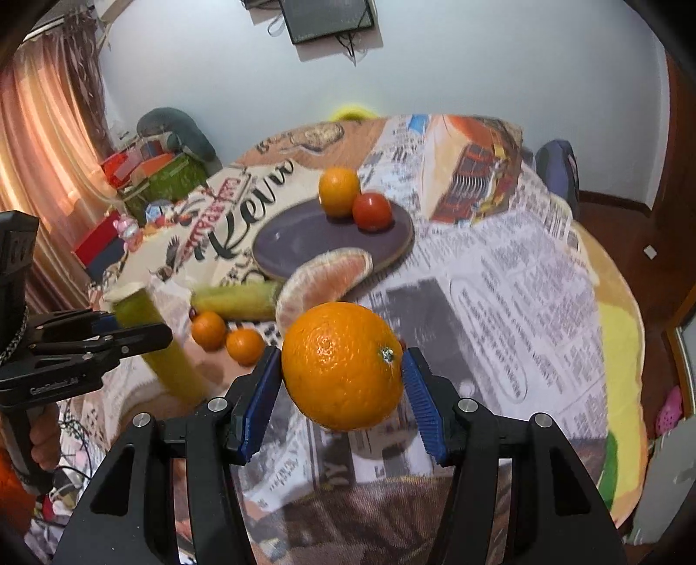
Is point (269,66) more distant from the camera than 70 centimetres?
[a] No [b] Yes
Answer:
b
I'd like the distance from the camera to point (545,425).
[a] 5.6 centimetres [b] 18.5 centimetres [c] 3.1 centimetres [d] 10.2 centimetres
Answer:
a
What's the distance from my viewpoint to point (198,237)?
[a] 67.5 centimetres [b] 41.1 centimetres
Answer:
b
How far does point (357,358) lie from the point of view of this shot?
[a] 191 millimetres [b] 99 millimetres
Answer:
b
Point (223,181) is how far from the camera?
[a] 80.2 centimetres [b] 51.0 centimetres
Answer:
b
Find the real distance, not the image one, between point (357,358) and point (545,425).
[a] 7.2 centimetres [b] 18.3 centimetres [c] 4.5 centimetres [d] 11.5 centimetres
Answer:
a
